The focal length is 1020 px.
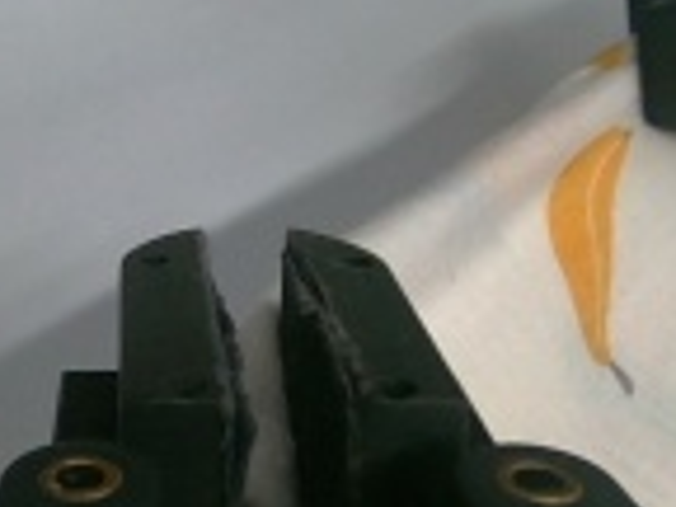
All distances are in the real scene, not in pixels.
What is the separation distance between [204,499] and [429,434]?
1.8cm

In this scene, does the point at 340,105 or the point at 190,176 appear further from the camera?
the point at 340,105

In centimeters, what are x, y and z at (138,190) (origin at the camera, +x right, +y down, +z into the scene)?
(-3.4, -1.1, 17.0)

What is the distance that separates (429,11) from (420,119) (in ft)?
0.114

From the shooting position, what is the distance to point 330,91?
0.206 metres

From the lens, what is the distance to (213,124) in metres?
0.187

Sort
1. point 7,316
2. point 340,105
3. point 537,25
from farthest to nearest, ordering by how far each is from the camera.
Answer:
point 537,25, point 340,105, point 7,316

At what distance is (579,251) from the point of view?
0.605 ft

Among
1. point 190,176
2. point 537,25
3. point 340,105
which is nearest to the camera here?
point 190,176

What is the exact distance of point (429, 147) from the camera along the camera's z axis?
8.27 inches

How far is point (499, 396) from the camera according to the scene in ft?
0.533

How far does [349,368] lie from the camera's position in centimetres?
8.3

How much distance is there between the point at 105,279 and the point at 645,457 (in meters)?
0.090

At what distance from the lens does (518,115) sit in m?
0.229

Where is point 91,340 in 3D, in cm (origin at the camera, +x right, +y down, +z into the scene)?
(-3.8, 1.3, 15.1)

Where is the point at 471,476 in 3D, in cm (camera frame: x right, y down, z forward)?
(0.9, 1.5, 7.3)

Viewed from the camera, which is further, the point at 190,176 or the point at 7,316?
the point at 190,176

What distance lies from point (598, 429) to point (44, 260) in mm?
92

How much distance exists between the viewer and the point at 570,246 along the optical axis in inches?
7.22

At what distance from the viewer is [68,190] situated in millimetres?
163

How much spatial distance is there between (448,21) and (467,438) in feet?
0.558
